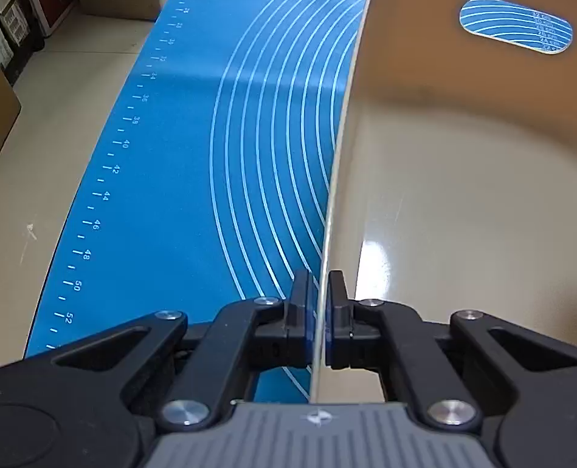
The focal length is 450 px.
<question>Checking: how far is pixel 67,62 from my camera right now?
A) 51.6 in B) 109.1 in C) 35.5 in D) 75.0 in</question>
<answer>C</answer>
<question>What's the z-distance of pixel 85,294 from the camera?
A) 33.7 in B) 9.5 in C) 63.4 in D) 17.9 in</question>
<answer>B</answer>
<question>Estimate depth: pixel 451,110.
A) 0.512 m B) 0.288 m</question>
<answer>B</answer>
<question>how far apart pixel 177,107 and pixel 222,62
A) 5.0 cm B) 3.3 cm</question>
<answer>A</answer>
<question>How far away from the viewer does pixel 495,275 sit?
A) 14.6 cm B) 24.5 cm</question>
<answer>B</answer>
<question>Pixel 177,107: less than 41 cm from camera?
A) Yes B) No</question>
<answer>A</answer>
